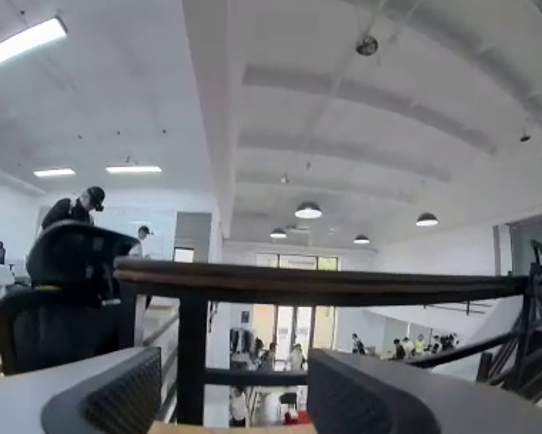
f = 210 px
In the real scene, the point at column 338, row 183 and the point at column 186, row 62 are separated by 4.80 meters, point to point.
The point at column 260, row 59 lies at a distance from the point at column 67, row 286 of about 3.33 meters.
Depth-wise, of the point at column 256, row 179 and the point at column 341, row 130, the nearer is the point at column 341, row 130.
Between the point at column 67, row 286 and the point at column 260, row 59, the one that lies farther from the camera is the point at column 260, row 59.
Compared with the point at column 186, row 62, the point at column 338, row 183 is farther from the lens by 3.56 meters.
